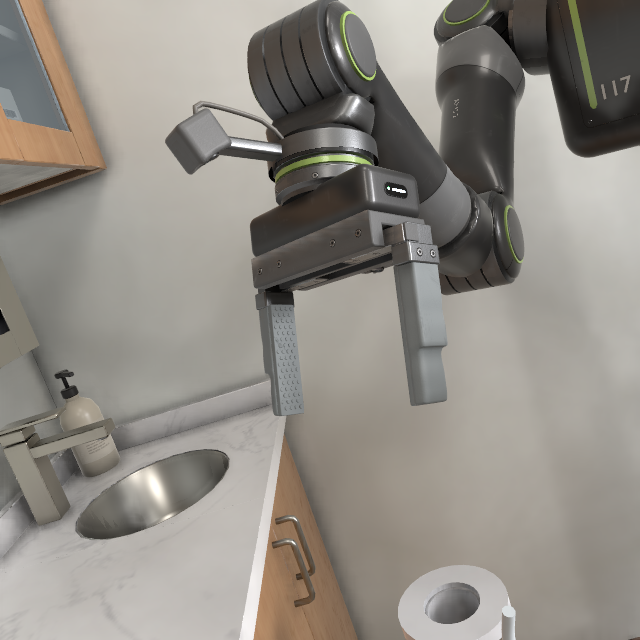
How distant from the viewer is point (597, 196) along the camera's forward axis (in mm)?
1141

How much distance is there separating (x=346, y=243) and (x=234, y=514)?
1.950ft

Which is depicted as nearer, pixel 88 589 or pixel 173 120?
pixel 88 589

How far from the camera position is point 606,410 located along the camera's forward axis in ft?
4.053

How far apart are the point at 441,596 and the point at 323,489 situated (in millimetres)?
615

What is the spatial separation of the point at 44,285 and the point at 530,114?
3.225ft

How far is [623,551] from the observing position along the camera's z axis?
4.287ft

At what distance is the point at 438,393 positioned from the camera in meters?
0.312

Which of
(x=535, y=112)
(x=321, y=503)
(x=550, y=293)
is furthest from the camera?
(x=321, y=503)

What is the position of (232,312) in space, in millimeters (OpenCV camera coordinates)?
(-174, -15, 1191)

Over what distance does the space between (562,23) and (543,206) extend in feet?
1.657

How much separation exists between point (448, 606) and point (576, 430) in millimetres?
692

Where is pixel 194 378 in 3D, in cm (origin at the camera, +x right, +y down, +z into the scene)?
(-25.5, 11.9, 122.1)

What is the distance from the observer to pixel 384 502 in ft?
4.204

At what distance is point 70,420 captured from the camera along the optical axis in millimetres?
1113

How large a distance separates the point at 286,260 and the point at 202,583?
1.567 ft

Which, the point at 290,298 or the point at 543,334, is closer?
the point at 290,298

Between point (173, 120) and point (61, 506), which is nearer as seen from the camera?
point (61, 506)

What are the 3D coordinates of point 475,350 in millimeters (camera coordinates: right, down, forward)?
(313, 61, 1208)

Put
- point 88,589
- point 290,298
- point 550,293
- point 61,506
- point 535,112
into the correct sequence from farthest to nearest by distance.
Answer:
point 550,293, point 535,112, point 61,506, point 88,589, point 290,298

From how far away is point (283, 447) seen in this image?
1188 millimetres

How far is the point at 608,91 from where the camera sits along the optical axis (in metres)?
0.672

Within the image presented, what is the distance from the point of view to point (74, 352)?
1209mm
